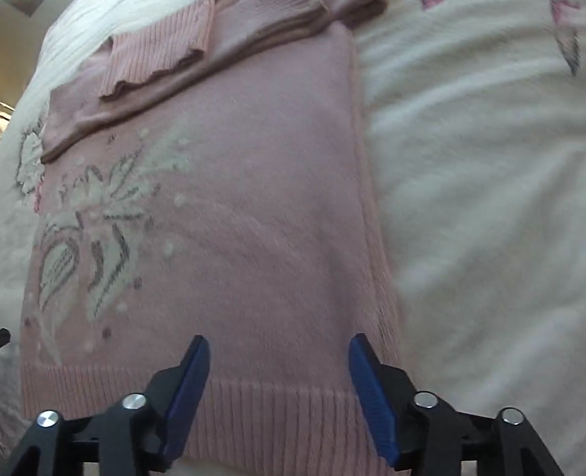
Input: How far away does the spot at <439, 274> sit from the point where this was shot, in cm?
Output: Somewhere near 16.0 centimetres.
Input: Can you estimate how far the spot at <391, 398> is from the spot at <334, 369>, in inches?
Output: They're about 3.9 inches apart.
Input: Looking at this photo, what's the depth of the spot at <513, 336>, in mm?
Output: That's 136 millimetres.
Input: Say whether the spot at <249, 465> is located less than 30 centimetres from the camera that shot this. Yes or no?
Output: yes
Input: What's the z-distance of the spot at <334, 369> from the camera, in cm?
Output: It's about 17.1 centimetres away.
